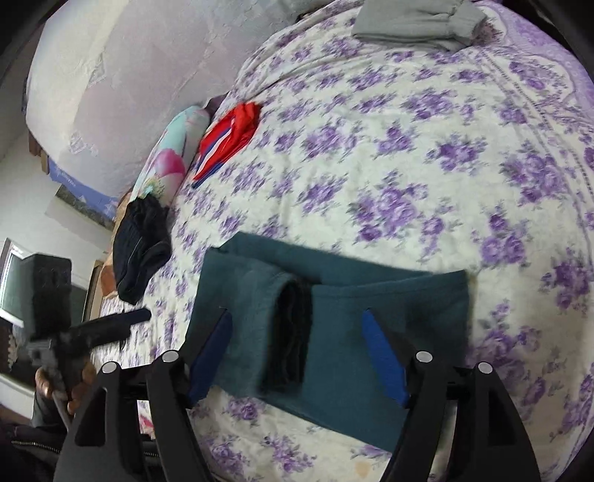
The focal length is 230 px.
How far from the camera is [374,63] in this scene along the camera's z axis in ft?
0.982

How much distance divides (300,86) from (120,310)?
94.6 centimetres

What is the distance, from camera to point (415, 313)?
0.470 feet

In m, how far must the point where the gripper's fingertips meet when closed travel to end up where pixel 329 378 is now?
0.074

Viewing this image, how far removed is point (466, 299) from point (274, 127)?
1.376ft

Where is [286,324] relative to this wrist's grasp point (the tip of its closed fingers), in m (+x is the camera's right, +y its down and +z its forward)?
(-0.011, 0.026, 0.062)

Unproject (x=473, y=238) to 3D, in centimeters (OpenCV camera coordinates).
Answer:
(13.7, -1.1, 14.1)

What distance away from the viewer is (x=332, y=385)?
0.156 m

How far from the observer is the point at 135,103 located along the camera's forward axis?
0.570 meters

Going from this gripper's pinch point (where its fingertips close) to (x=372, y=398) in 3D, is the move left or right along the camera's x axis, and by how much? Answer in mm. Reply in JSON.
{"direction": "right", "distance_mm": 51}

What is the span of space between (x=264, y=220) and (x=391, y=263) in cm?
18.2

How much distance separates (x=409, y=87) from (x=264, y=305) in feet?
1.127

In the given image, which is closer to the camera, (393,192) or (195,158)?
(393,192)

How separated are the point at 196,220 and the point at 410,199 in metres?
0.428

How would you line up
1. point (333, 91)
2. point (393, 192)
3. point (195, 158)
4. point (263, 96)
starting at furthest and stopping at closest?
point (195, 158)
point (263, 96)
point (333, 91)
point (393, 192)

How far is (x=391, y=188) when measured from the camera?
205 mm

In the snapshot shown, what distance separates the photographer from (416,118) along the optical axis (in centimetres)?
21.3

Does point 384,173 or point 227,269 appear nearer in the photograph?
point 384,173

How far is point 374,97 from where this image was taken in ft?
0.886

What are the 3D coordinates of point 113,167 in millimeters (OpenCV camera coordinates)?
(-949, -437, 829)

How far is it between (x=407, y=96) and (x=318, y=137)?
146 mm

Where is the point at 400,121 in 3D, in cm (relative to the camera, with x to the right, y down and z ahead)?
(12.4, -16.0, 22.6)

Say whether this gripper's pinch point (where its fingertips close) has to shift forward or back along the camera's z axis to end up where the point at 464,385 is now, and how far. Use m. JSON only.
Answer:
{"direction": "back", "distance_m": 0.069}

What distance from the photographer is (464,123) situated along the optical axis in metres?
0.170

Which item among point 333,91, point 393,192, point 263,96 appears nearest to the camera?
point 393,192

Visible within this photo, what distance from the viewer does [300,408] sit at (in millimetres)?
162
